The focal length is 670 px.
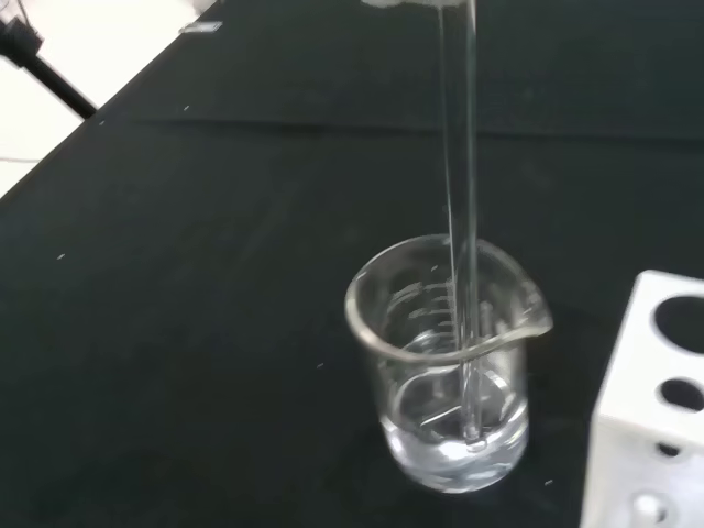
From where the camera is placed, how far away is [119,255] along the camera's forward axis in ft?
1.53

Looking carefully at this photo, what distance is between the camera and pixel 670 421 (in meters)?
0.21

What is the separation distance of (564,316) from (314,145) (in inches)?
9.81

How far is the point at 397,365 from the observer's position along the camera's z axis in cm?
24.7

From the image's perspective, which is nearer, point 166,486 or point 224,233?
point 166,486

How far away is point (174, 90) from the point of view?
633 millimetres

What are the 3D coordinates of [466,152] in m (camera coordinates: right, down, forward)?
(0.078, -0.079, 0.472)

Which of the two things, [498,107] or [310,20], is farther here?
[310,20]

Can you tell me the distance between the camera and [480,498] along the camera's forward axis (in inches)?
11.61

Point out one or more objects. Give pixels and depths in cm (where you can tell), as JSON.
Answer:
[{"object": "rack", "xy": [650, 418], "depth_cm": 21.2}, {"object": "beaker", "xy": [446, 363]}, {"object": "rod", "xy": [462, 209]}]

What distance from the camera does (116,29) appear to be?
259.8cm

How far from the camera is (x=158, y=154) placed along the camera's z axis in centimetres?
55.3

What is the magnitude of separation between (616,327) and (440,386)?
0.452 ft

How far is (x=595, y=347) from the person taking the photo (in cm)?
34.1

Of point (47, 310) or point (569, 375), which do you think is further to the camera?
point (47, 310)

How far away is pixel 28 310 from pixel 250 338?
0.528 feet

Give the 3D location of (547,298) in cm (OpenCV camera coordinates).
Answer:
(10.5, 1.8, 37.0)

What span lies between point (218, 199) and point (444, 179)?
16.5 cm
